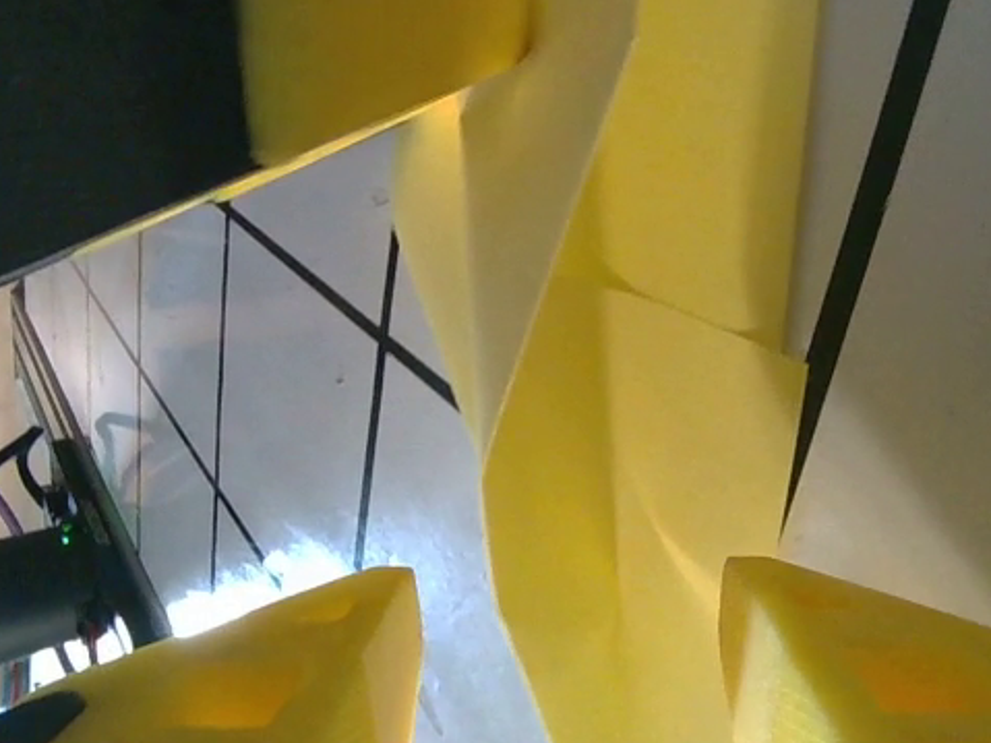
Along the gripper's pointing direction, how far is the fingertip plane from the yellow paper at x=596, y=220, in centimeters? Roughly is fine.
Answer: Approx. 5 centimeters.
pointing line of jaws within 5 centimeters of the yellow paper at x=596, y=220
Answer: Yes.
